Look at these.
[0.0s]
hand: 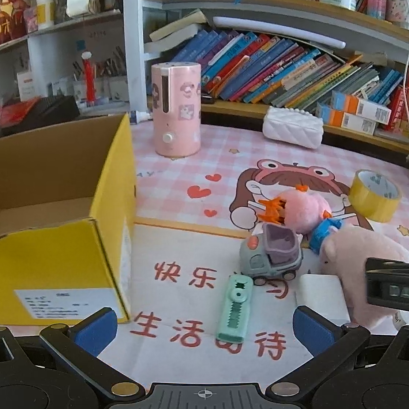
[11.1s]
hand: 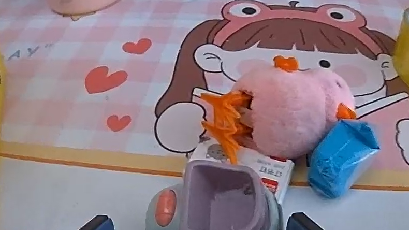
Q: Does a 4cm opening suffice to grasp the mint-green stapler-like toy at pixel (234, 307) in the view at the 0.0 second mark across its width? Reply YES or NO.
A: YES
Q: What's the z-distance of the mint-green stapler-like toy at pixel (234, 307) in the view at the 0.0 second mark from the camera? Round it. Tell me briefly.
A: Around 22cm.
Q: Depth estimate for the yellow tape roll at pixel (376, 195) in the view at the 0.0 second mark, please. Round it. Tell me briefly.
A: 33cm.
